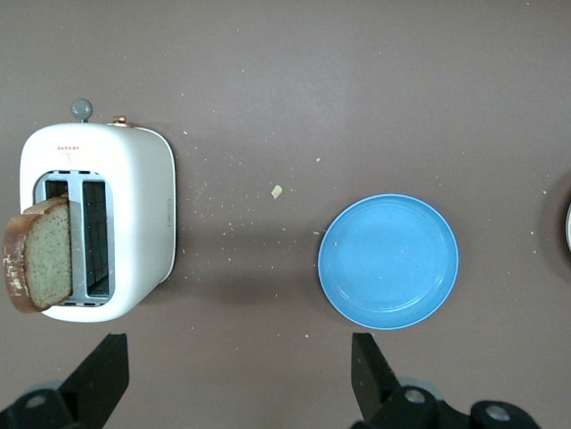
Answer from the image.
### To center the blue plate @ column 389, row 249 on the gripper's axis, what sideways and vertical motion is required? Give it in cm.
right 19.1 cm and down 4.8 cm

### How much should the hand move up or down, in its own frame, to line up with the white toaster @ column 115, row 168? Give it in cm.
up 7.2 cm

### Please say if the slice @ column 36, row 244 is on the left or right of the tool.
left

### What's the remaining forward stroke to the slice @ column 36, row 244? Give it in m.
roughly 0.193 m

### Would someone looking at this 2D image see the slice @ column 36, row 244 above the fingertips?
yes

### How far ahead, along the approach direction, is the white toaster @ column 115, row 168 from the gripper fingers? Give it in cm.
roughly 24.0 cm

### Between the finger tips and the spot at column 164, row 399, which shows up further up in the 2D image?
the finger tips

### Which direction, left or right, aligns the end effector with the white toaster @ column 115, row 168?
left

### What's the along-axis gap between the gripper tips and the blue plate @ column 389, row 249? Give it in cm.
roughly 38.6 cm

